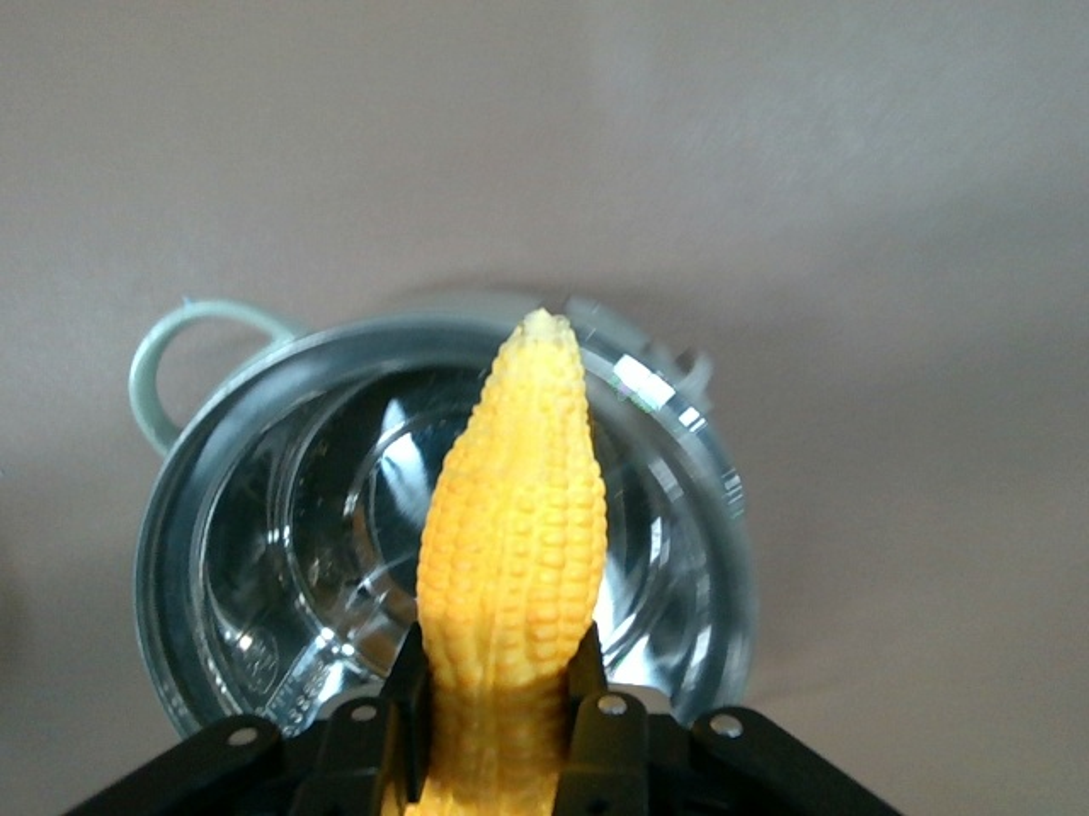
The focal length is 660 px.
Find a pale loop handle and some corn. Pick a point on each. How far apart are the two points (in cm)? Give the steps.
Pale loop handle: pixel (160, 429), depth ≈ 25.0 cm
Corn: pixel (513, 553), depth ≈ 13.2 cm
Difference in the image plane ≈ 14.3 cm
Depth difference = 25.0 - 13.2 = 11.8 cm
Total distance = √(difference in the image plane² + depth difference²) = √(14.3² + 11.8²) = 18.5 cm
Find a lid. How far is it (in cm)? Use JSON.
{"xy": [293, 493], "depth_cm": 31.8}
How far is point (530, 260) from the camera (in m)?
0.352
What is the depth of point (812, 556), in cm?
38.1
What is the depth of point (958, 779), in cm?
40.8
